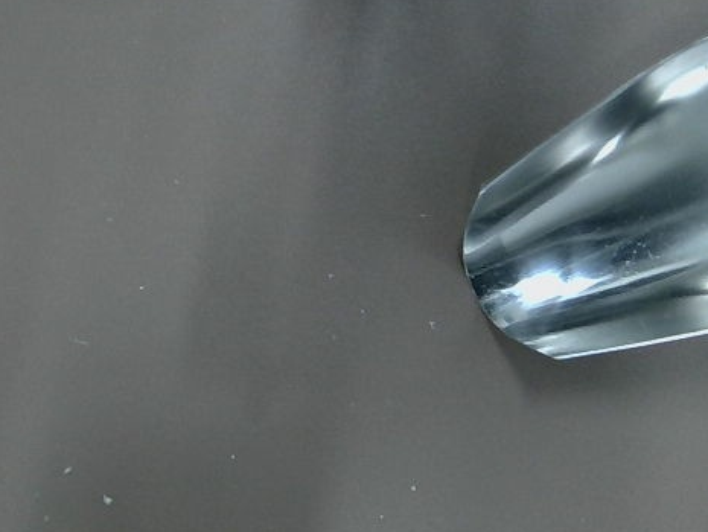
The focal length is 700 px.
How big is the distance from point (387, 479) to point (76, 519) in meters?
0.124

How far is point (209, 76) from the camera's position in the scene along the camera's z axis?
28.9cm

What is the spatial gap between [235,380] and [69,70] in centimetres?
14.6

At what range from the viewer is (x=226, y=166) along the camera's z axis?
0.938 feet

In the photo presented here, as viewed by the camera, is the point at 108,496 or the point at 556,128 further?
the point at 556,128

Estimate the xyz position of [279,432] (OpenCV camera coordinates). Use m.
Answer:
(-0.030, 0.066, 0.277)

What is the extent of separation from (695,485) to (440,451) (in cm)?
10.0

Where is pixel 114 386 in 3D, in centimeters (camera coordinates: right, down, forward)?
(-9.6, 4.8, 27.6)

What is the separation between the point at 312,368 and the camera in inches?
11.02

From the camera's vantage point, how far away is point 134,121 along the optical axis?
28.6 cm

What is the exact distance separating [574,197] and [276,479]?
158mm

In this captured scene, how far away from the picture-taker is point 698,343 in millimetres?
288

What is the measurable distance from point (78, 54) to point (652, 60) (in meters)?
0.237

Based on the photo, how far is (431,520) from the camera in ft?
0.907

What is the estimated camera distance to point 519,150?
29.2 centimetres

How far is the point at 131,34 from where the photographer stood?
0.290 metres

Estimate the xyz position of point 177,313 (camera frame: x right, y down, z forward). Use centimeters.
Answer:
(-7.1, 1.9, 28.0)

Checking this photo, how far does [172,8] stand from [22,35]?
6.4cm

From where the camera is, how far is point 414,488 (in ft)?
0.910
